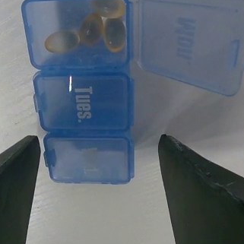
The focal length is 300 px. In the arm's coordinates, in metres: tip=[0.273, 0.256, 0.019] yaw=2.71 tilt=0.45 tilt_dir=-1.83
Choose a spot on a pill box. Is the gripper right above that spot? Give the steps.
Pill box: at (86, 114)
Where the gripper would land: (98, 141)
Offset right in the image: about -0.004 m
Offset up in the image: about 0.025 m
Image right, in the arm's axes = (cos(yaw), sin(yaw)) = (cos(2.71), sin(2.71)) = (-0.908, 0.418)
Image up, in the arm's axes = (-sin(yaw), cos(yaw)) = (-0.418, -0.908)
Move = offset right * image right + offset up * image up = -0.004 * (-0.908, 0.418) + 0.025 * (-0.418, -0.908) = (-0.007, -0.024) m
Goal = tip + move = (0.273, 0.256) + (-0.007, -0.024) = (0.266, 0.232) m
Length of the move = sqrt((-0.007)^2 + (-0.024)^2) = 0.025 m
Lined up (within 0.02 m)? 0.025 >= 0.02, so no
